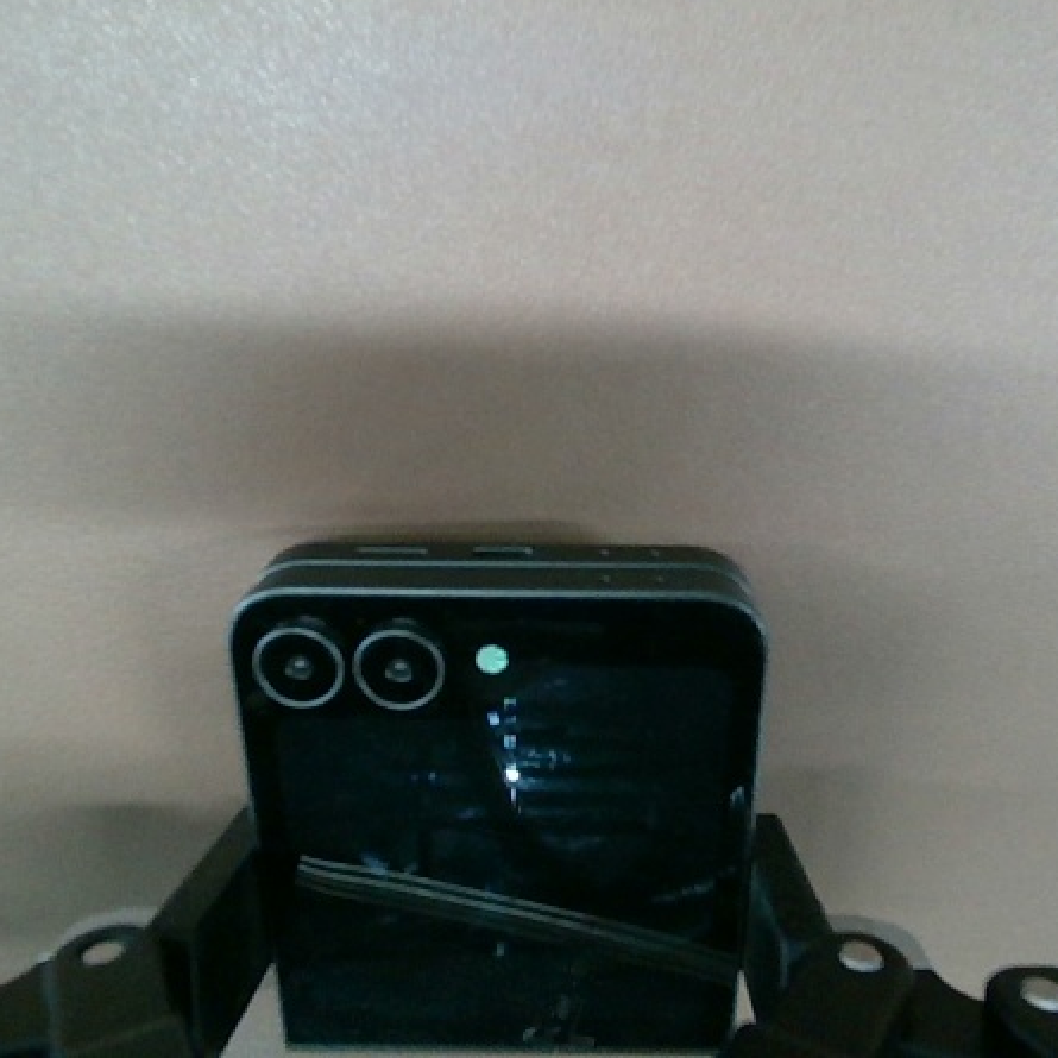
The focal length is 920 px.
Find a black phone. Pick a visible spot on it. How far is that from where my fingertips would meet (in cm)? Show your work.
Where the fingertips would meet: at (510, 846), depth ≈ 16.4 cm
Black phone: at (500, 735), depth ≈ 12.9 cm
Ahead = object depth - fingertip depth = 12.9 - 16.4 = -3.5 cm
Right of the fingertips ≈ 0.1 cm
Down from the fingertips ≈ -2.9 cm
Distance = √(ahead² + right² + down²) = √((-3.5)² + 0.1² + (-2.9)²) = 4.5 cm
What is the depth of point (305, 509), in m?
0.14
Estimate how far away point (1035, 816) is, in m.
0.17
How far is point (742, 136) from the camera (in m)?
0.13
